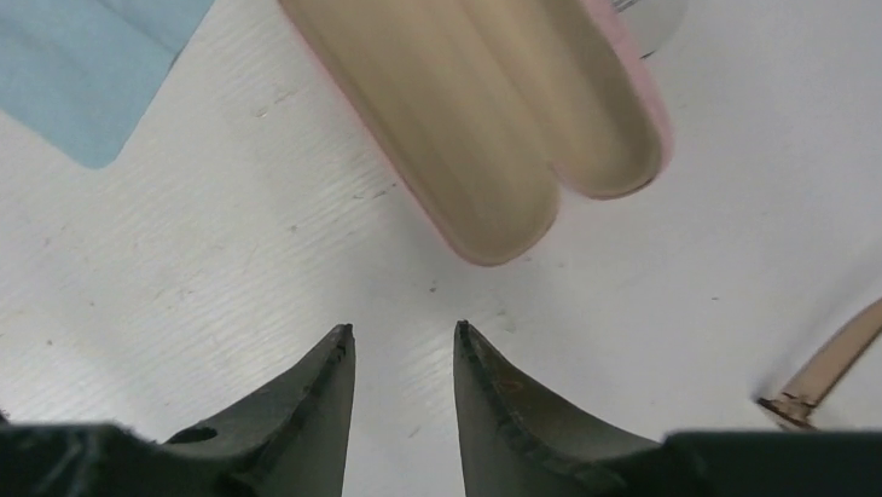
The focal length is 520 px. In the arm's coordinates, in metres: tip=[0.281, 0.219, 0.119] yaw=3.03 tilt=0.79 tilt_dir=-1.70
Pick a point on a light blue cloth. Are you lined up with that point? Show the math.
Light blue cloth: at (63, 46)
Going straight down, the gripper lands at: (398, 286)
Offset right in the picture ~ -0.152 m
Offset up in the picture ~ 0.112 m
Picture right, in the arm's axes = (cos(yaw), sin(yaw)) = (cos(3.03), sin(3.03)) = (-0.994, 0.111)
Picture up, in the arm's axes = (-sin(yaw), cos(yaw)) = (-0.111, -0.994)
Move = offset right * picture right + offset up * picture up = -0.152 * (-0.994, 0.111) + 0.112 * (-0.111, -0.994) = (0.139, -0.128) m
Target = tip + move = (0.281, 0.219) + (0.139, -0.128) = (0.420, 0.091) m
Length of the move = sqrt(0.139**2 + (-0.128)**2) = 0.189 m
Lined up (within 0.02 m)? 0.189 >= 0.02, so no
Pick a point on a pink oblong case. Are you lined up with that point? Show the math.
Pink oblong case: at (491, 75)
Going straight down, the gripper lands at: (398, 286)
Offset right in the picture ~ 0.044 m
Offset up in the picture ~ 0.099 m
Picture right, in the arm's axes = (cos(yaw), sin(yaw)) = (cos(3.03), sin(3.03)) = (-0.994, 0.111)
Picture up, in the arm's axes = (-sin(yaw), cos(yaw)) = (-0.111, -0.994)
Move = offset right * picture right + offset up * picture up = 0.044 * (-0.994, 0.111) + 0.099 * (-0.111, -0.994) = (-0.055, -0.094) m
Target = tip + move = (0.281, 0.219) + (-0.055, -0.094) = (0.226, 0.125) m
Length of the move = sqrt((-0.055)**2 + (-0.094)**2) = 0.109 m
Lined up (within 0.02 m)? 0.109 >= 0.02, so no
